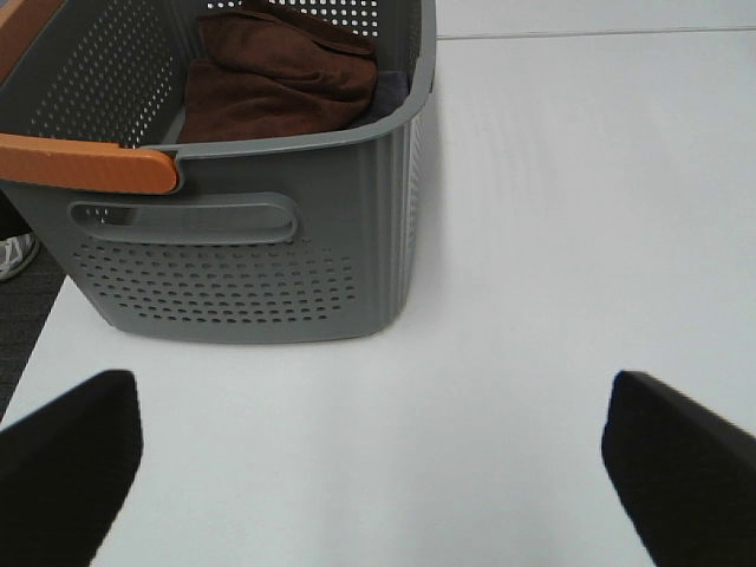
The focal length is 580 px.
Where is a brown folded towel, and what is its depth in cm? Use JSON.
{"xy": [278, 77], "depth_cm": 56.9}
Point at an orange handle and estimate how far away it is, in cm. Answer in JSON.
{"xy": [83, 161], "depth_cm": 27.3}
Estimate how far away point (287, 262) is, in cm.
34.1
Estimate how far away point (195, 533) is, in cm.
34.0
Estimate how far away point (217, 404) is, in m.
0.392
